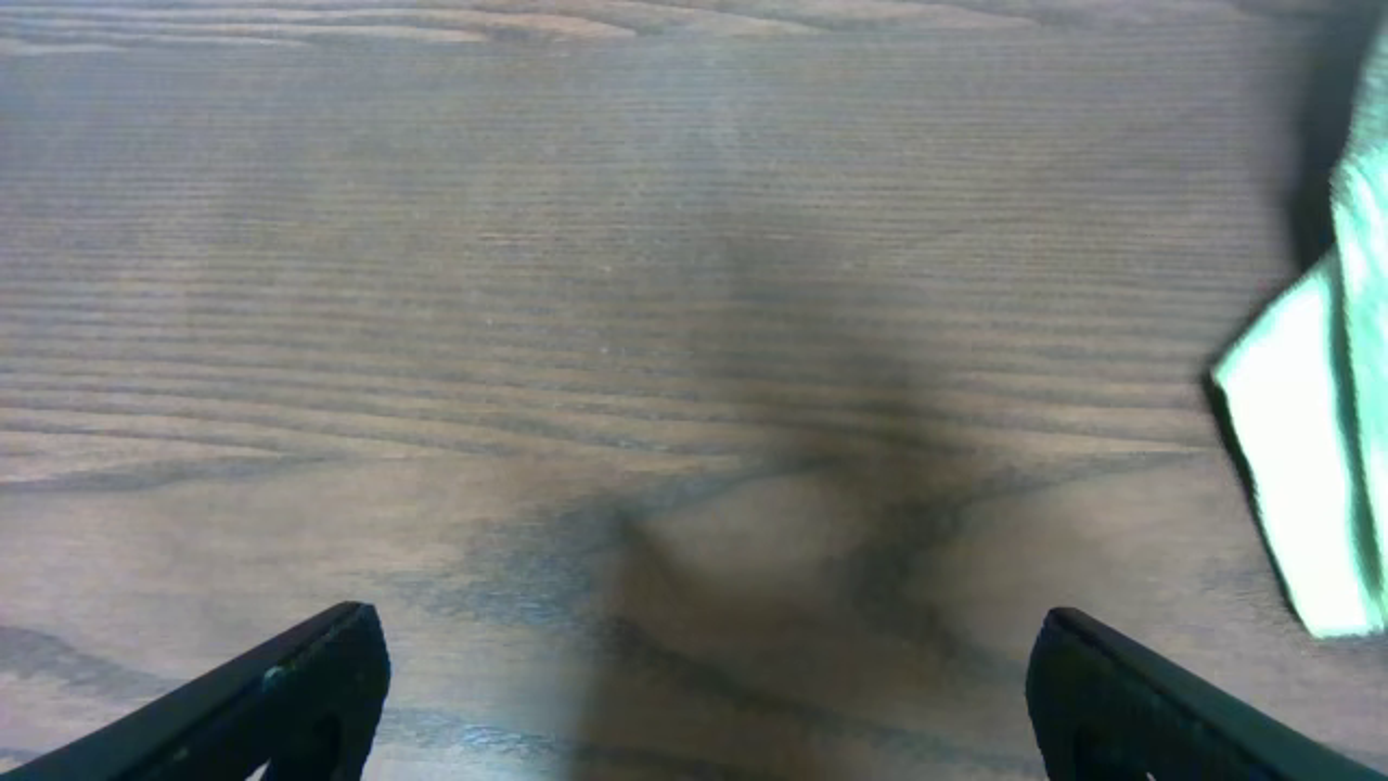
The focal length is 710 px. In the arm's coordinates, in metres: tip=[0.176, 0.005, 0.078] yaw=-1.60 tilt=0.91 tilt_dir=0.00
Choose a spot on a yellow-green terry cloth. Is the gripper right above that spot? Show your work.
Yellow-green terry cloth: pixel (1304, 369)
Spot straight below the gripper: (708, 686)
Error right in the image ≈ 0.179 m
Error up in the image ≈ 0.087 m
Image right, in the arm's axes = (cos(yaw), sin(yaw)) = (cos(-1.60), sin(-1.60)) = (-0.029, -1.000)
Image up, in the arm's axes = (-sin(yaw), cos(yaw)) = (1.000, -0.029)
Move = error right × image right + error up × image up = 0.179 × (-0.029, -1.000) + 0.087 × (1.000, -0.029) = (0.082, -0.182) m
Target = tip + move = (0.176, 0.005) + (0.082, -0.182) = (0.258, -0.177) m
Distance to move = √(0.082² + (-0.182)²) = 0.200 m
Lined up (within 0.02 m)? 0.200 ≥ 0.02, so no
